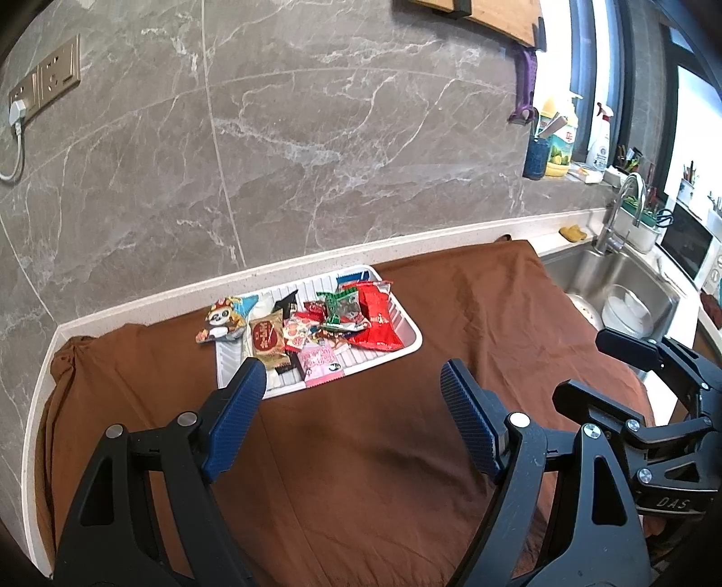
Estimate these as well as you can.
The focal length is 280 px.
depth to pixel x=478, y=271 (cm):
58.5
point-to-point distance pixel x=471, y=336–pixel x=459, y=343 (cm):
2.9
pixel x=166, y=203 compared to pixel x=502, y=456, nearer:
pixel x=502, y=456
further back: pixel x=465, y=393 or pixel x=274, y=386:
pixel x=274, y=386
